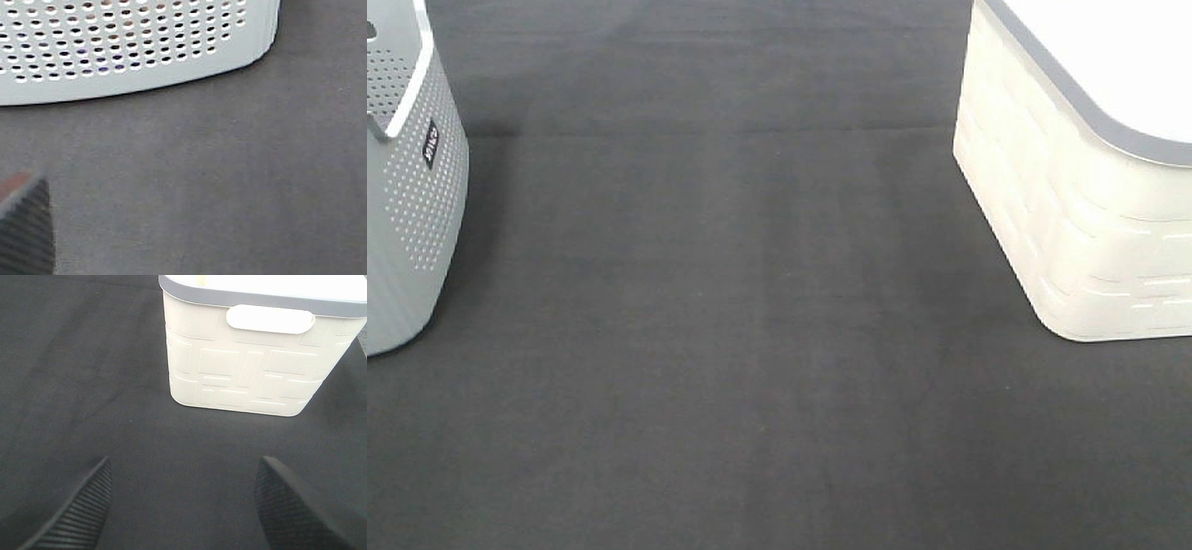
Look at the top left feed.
Operator: Is point (271, 80) further back in the scene than the grey perforated basket at pixel (115, 23)?
1) Yes 2) No
Robot: 1)
Operator: Point (279, 270) vs point (200, 72), which is nearer the lens?
1) point (279, 270) 2) point (200, 72)
Robot: 1)
Operator: How far does point (323, 204) lie from the point of view of this shot?
1) 8 inches 2) 2 inches 3) 5 inches 4) 16 inches
Robot: 4)
Operator: Is point (130, 127) less than 20 inches from the camera?
1) No 2) Yes
Robot: 2)
Operator: How far apart, point to point, are point (200, 72) and the grey perforated basket at pixel (115, 23)?
1) 3 inches 2) 6 inches 3) 2 inches
Robot: 1)
